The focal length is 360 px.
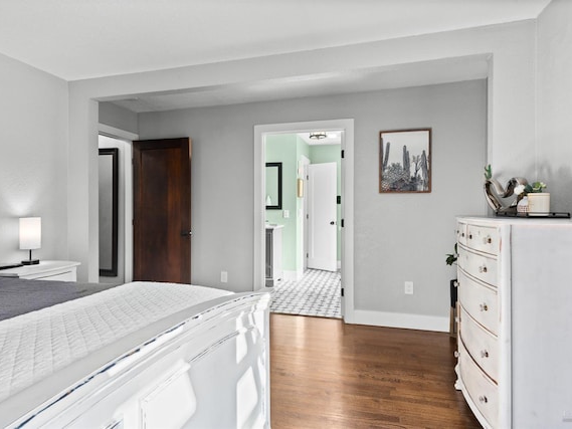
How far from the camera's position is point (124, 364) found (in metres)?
0.79

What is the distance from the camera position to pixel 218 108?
444 centimetres

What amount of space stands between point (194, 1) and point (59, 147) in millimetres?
2167

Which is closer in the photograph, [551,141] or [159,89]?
[551,141]

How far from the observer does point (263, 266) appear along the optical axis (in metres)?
4.31

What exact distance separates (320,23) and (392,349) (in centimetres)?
266

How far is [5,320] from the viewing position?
45.0 inches

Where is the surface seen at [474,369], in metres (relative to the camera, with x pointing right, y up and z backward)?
(1.02, -0.84, -2.01)

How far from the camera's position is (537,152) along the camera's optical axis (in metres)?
2.41

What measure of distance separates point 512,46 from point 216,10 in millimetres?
1989

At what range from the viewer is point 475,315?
200 centimetres

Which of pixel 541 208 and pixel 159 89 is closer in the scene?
pixel 541 208

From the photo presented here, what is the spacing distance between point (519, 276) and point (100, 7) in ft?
9.30

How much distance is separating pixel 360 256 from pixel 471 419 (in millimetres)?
1962

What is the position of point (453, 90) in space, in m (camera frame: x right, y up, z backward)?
(1.67, 1.24, -3.69)

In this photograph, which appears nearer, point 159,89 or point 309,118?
point 159,89

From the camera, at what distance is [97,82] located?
11.4 feet

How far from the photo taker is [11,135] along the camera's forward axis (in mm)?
3001

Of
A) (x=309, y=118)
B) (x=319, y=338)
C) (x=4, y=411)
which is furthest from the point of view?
(x=309, y=118)

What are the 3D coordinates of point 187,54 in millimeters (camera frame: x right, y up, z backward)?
(-817, 1322, -2991)

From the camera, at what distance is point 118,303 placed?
135 cm

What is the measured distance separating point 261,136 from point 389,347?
263 cm

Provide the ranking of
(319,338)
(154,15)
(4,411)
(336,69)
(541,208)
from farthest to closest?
(319,338), (336,69), (154,15), (541,208), (4,411)
